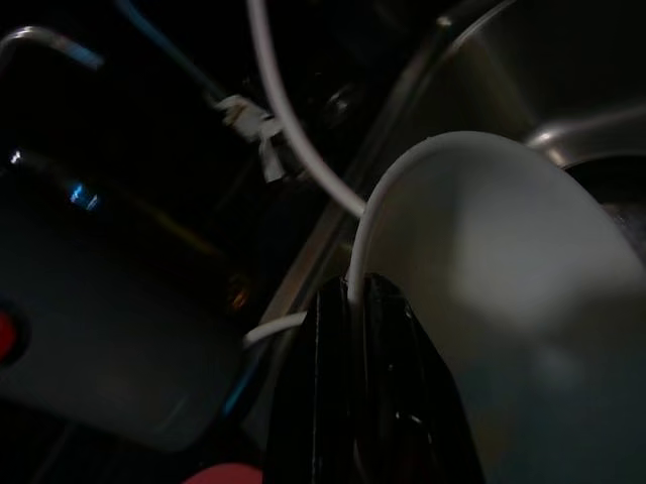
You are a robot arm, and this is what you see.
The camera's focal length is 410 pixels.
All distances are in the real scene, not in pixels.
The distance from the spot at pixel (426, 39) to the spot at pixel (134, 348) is 434 millimetres.
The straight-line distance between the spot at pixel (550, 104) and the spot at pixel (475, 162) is 386 millimetres.
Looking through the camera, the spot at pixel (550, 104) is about 446 millimetres away.
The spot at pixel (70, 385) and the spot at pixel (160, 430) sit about 68 millimetres from each other.
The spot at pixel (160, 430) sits 285 millimetres from the camera.
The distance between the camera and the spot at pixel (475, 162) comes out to 136 millimetres.
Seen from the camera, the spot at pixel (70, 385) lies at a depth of 255 millimetres.
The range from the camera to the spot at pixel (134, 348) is 273 millimetres.
